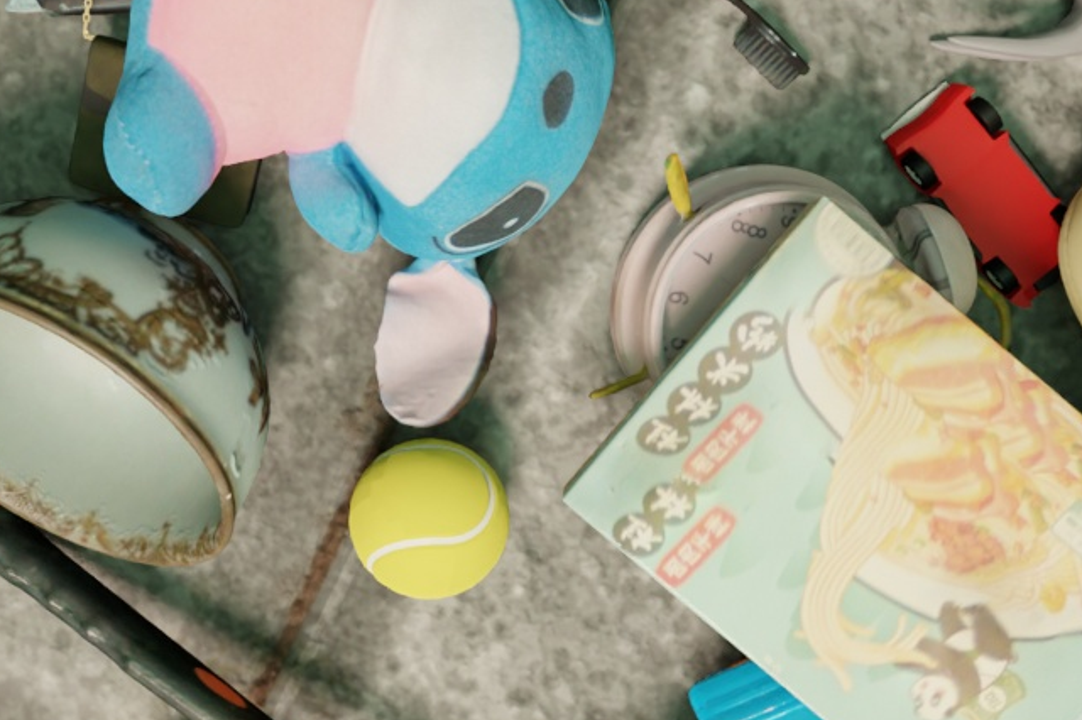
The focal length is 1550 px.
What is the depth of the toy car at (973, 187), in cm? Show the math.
Edges: (919, 100), (1057, 278)
Physical span ≈ 9.0 cm
Apparent span = sqrt((1057 - 919)^2 + (278 - 100)^2) = 225 px
Depth = focal length * physical span / apparent span = 1550 * 9.0 / 225 = 62.0 cm
